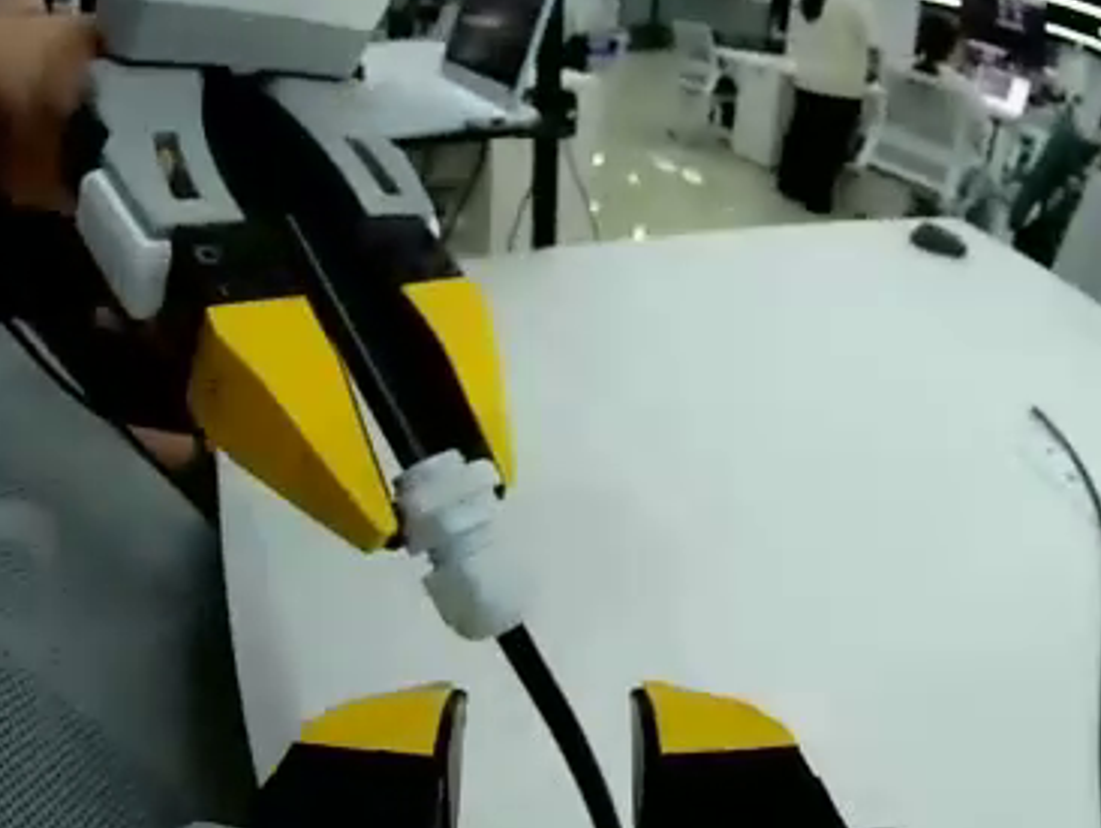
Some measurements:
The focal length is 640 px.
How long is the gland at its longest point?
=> 0.03 meters or so.
